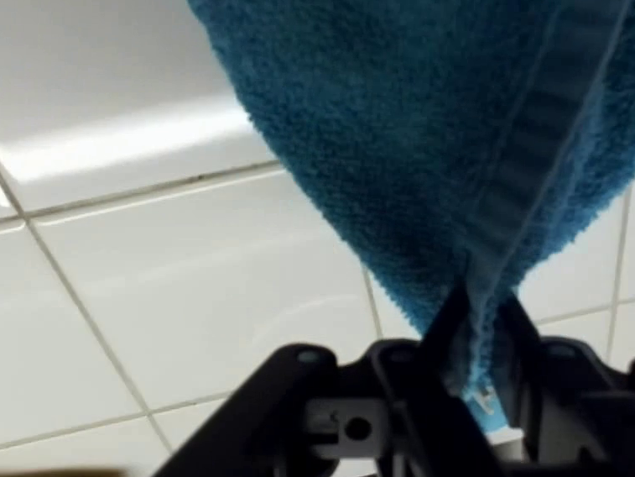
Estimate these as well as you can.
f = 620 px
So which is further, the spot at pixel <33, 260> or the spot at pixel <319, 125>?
the spot at pixel <33, 260>
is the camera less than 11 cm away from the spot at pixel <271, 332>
no
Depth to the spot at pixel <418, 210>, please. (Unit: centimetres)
15.8 cm
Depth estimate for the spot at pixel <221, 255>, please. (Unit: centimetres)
24.1 cm
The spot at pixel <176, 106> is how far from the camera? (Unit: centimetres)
20.3 cm
